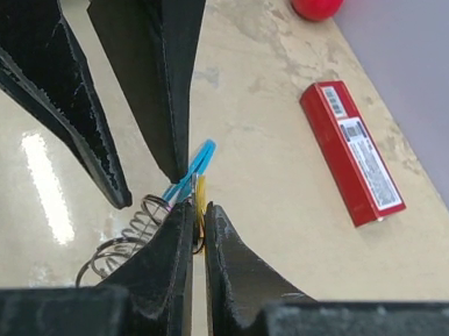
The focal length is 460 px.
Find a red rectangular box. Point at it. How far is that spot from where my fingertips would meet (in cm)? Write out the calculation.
Where the fingertips would meet: pixel (199, 213), depth ≈ 14.9 cm
Red rectangular box: pixel (369, 191), depth ≈ 54.0 cm
Ahead = object depth - fingertip depth = 54.0 - 14.9 = 39.1 cm
Right of the fingertips ≈ 19.7 cm
Down from the fingertips ≈ 2.1 cm
Distance = sqrt(ahead^2 + right^2 + down^2) = sqrt(39.1^2 + 19.7^2 + 2.1^2) = 43.8 cm
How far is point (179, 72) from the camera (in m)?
0.131
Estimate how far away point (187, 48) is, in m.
0.127
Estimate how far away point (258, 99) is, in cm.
59.8
